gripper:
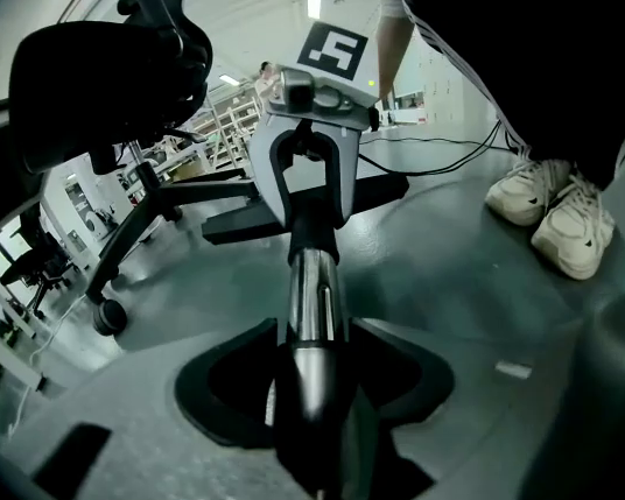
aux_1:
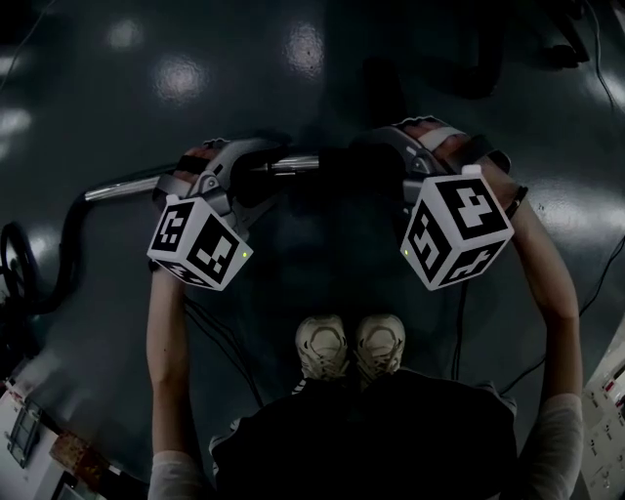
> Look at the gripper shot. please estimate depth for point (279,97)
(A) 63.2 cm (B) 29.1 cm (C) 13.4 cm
C
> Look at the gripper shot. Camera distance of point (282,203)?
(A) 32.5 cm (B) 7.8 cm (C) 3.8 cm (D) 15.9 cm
D
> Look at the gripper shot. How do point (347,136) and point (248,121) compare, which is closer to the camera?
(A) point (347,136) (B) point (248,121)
A
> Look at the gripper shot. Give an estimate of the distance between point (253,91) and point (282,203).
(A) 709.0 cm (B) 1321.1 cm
A
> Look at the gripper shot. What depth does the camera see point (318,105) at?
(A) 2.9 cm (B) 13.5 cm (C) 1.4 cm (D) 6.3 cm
B
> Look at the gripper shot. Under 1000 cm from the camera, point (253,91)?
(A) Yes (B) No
A
